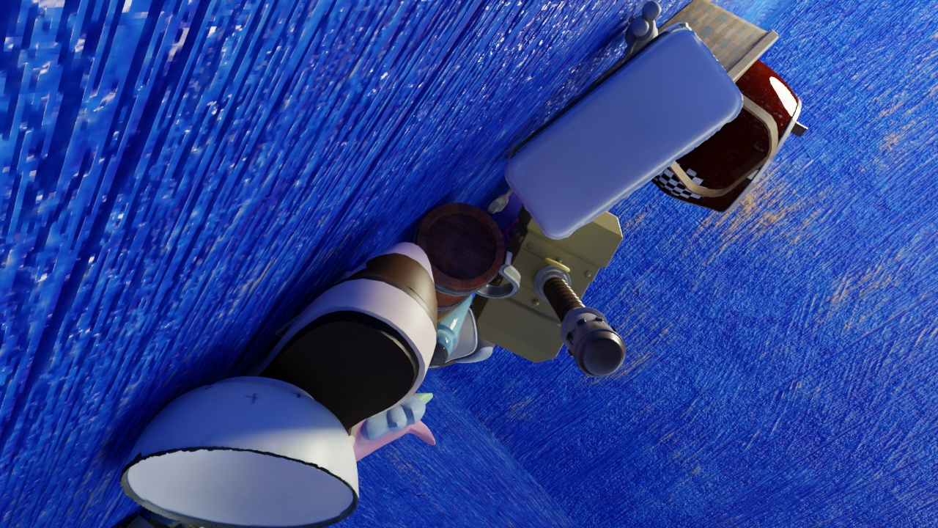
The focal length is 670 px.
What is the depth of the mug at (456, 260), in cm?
63.7
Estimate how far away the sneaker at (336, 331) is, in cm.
55.8
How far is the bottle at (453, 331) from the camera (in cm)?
86.3
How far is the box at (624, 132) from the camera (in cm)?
62.4
